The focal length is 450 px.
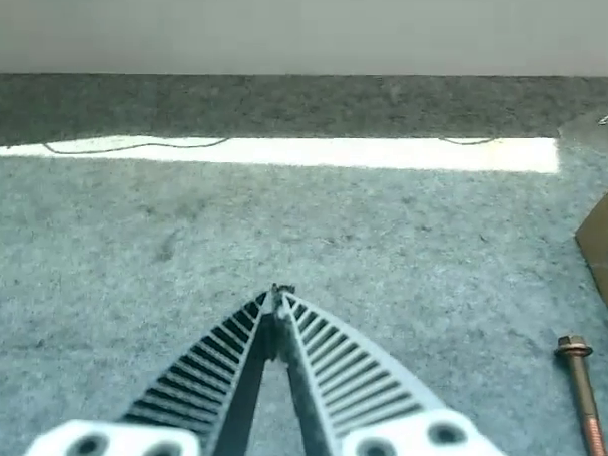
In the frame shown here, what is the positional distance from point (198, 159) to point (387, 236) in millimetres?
171

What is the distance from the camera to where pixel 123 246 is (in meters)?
0.33

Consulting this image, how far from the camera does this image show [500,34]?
451mm

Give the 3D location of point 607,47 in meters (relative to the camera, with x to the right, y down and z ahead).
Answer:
(0.314, -0.186, 0.466)

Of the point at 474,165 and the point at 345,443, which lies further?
the point at 474,165

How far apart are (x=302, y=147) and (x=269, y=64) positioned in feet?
0.39

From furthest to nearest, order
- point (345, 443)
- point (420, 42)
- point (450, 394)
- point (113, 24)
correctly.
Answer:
point (420, 42), point (113, 24), point (450, 394), point (345, 443)

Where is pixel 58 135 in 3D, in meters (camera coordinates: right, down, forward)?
(-0.215, -0.081, 0.397)

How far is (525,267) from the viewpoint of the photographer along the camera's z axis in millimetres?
327

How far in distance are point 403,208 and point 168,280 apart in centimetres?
18.5

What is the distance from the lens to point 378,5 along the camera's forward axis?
42.3 cm

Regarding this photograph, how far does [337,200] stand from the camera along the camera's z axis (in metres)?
0.36

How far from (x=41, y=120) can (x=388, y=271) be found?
13.18 inches

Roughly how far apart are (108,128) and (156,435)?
1.270 ft

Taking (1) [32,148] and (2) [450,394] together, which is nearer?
(2) [450,394]

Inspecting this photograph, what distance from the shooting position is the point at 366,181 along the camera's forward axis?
1.230 ft

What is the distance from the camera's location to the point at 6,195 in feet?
1.15

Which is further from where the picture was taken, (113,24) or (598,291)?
(113,24)

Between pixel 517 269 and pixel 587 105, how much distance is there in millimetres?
237

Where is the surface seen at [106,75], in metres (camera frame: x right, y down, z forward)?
(-0.199, -0.154, 0.456)

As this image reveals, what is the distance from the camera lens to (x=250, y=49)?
0.45 meters

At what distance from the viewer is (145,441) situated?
6.9 cm

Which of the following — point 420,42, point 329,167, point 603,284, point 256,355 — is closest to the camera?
point 256,355
